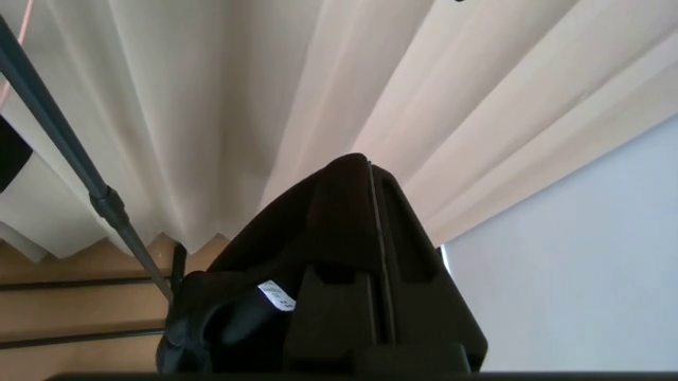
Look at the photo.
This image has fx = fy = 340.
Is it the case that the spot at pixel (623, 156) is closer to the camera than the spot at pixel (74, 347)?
yes
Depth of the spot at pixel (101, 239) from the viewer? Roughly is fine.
44 inches
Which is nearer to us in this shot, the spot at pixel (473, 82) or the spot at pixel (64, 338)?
the spot at pixel (473, 82)
